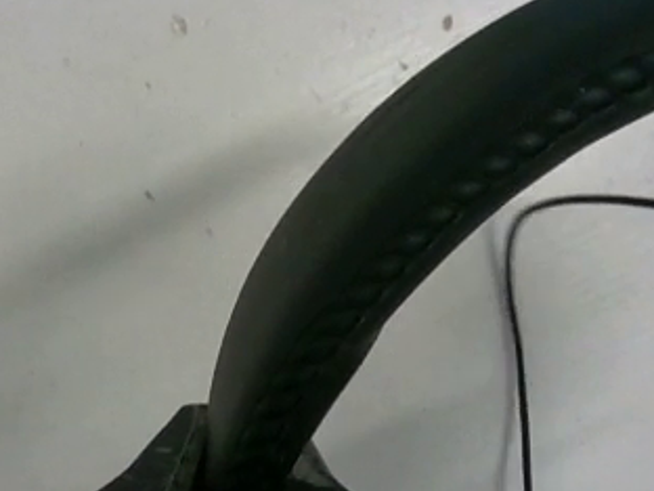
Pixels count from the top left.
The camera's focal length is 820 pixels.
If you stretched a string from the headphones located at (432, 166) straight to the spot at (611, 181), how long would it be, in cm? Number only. 28.6
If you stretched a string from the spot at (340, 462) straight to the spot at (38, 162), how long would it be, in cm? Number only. 18.0
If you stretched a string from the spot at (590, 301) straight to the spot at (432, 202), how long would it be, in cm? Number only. 28.8
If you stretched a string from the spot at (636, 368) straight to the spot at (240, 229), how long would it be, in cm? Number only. 18.5
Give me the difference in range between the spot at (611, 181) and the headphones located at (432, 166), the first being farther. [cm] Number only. 26.4
